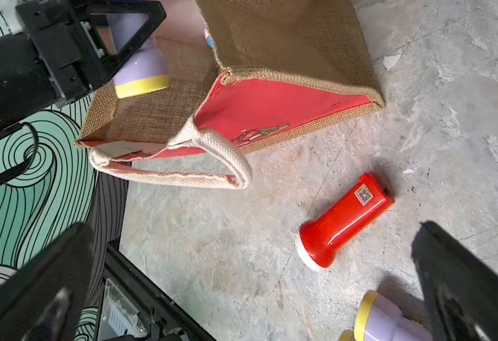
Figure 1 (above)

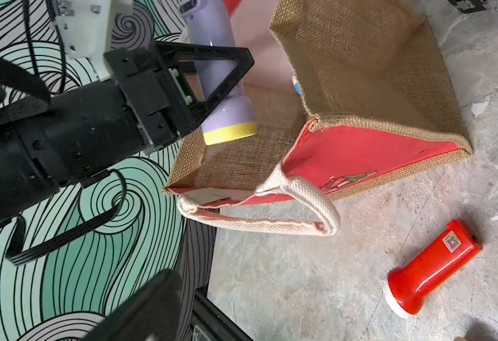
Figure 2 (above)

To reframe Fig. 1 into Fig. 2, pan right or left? left
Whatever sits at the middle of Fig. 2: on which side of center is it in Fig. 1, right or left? left
